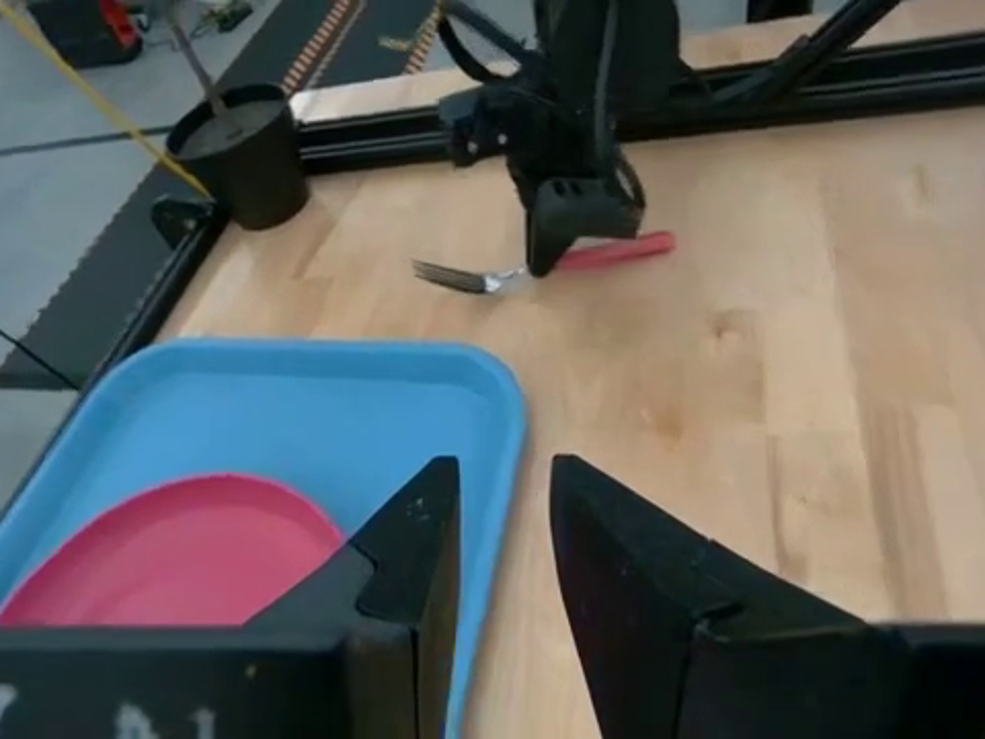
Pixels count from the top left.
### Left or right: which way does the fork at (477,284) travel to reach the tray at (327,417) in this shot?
left

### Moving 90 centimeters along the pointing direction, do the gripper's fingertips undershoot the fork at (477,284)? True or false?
false

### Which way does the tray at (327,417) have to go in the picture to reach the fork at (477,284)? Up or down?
up

